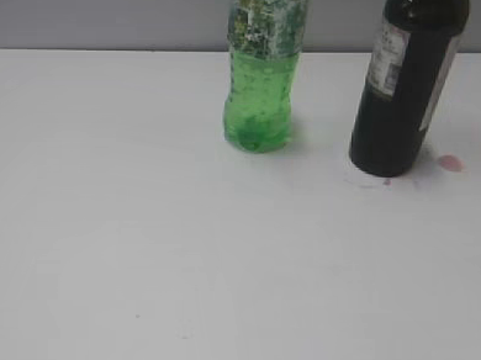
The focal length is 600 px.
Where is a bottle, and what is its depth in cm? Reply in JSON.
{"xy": [426, 15], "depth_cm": 43.6}
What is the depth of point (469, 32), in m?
0.668
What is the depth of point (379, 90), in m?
0.488
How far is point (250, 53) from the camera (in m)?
0.494
